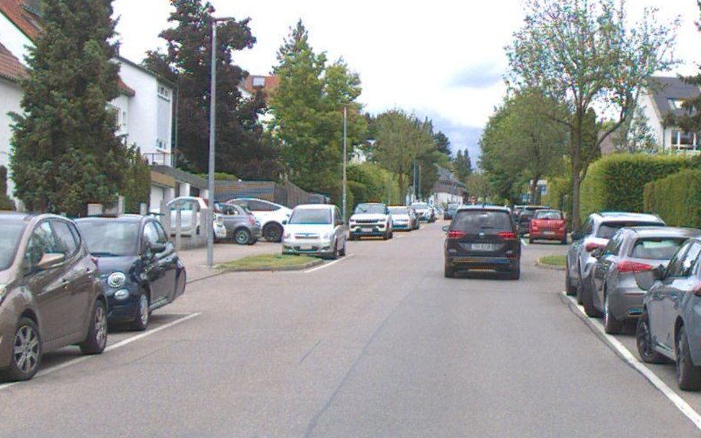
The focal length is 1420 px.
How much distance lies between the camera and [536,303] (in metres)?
24.5

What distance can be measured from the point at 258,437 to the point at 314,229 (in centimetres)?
3315

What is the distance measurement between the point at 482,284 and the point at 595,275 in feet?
24.1

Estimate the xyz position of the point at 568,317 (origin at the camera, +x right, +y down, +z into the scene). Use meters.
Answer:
(3.31, 1.43, 21.27)

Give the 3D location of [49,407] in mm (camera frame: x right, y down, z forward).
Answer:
(-2413, 1453, 11678)

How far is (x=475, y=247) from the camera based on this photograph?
32.0 m

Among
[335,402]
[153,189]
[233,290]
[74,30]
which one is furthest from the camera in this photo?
[153,189]

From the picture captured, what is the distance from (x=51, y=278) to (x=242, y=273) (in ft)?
61.9

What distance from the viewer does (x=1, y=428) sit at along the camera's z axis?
10696 mm

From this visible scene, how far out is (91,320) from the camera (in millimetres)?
16126

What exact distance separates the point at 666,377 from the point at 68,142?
29161 millimetres

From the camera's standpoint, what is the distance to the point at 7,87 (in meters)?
47.8

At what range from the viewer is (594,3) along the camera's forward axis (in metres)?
39.9

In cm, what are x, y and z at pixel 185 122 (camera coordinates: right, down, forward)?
(-896, -502, 7866)

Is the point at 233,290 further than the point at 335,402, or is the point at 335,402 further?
the point at 233,290

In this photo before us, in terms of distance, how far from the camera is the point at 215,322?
2011 centimetres

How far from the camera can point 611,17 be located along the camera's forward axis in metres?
39.4

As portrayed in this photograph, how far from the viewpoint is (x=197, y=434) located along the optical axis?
1024 cm

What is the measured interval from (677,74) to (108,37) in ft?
55.8

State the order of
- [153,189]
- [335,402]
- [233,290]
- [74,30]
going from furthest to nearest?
[153,189] > [74,30] > [233,290] > [335,402]

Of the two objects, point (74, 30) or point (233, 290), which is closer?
point (233, 290)

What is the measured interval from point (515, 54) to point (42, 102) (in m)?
13.5
